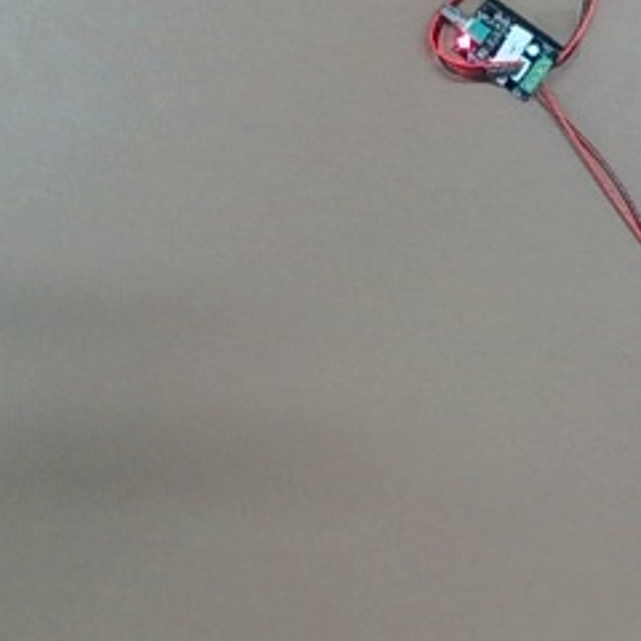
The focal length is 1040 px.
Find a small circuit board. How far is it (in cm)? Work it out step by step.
Location: (500, 38)
Opposite edges: (462, 17), (545, 75)
Size in pixels = sqrt((545 - 462)^2 + (75 - 17)^2) = 101 px
True size: about 5.3 cm
Distance = focal length * true size / size in pixels = 1040 * 5.3 / 101 = 54.6 cm
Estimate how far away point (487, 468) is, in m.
0.59
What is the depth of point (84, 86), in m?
0.56
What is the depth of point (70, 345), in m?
0.58
